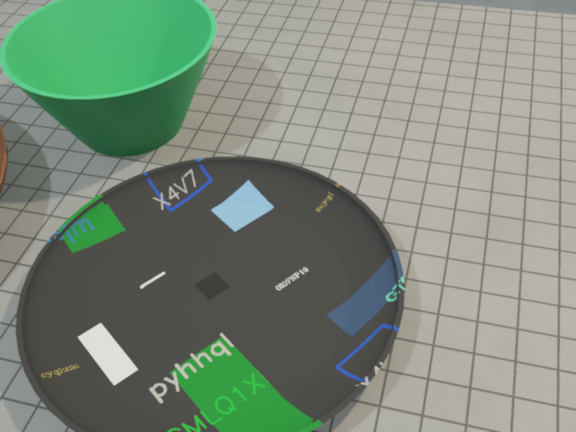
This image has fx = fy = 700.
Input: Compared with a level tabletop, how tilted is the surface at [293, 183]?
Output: 31 degrees
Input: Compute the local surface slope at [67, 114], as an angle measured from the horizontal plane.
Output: 66 degrees
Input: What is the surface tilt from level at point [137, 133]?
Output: 65 degrees
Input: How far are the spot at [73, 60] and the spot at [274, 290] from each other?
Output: 237 millimetres
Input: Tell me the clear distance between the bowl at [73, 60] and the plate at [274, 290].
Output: 28 millimetres
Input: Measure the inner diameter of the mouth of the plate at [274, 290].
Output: 196 millimetres
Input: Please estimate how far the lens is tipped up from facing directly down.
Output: 45 degrees
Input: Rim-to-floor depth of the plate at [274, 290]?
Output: 15 millimetres
